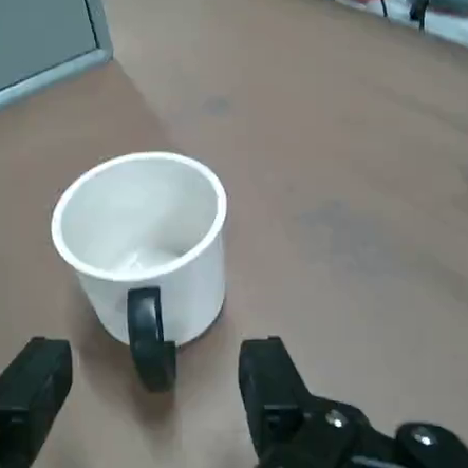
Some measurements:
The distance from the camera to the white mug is 11.4 in.
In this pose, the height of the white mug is 3.4 in.
